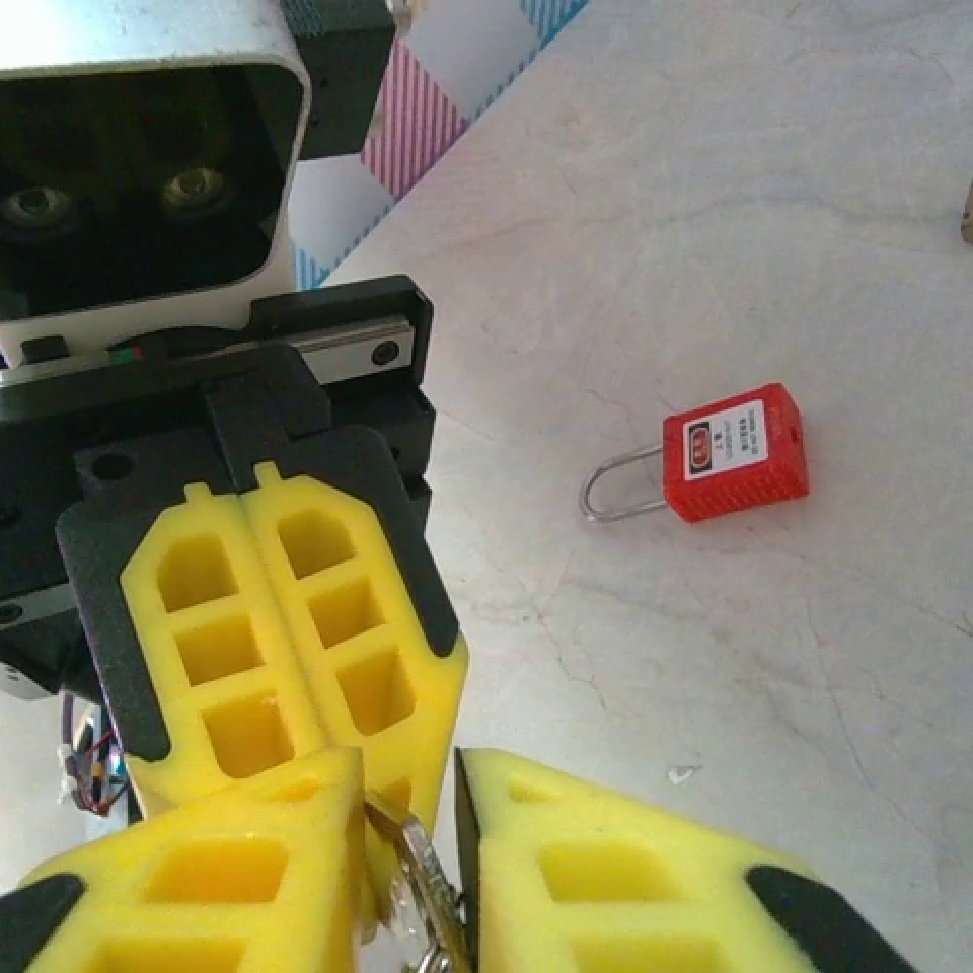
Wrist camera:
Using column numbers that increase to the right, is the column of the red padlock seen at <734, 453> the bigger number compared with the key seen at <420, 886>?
yes

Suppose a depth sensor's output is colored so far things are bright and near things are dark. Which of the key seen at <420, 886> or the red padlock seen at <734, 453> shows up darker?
the key

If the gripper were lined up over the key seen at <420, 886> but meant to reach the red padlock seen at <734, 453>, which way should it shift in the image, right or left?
right

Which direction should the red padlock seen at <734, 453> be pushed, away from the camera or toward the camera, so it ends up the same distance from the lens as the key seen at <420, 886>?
toward the camera

